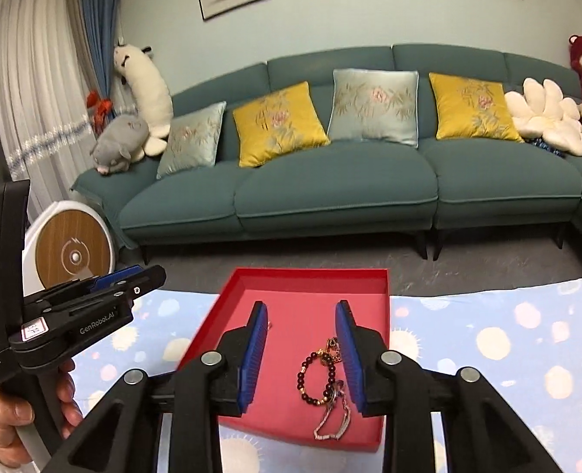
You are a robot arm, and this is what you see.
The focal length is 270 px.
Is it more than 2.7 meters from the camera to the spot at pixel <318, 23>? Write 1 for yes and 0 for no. 0
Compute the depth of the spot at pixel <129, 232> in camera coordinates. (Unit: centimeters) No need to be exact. approx. 116 centimeters
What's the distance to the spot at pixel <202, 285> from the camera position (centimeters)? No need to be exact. approx. 114 centimeters
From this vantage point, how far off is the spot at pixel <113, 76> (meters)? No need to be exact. approx. 1.39 meters
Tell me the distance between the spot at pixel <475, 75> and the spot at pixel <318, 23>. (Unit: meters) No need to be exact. approx. 0.93 meters
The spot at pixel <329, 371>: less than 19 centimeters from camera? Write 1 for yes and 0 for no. 0
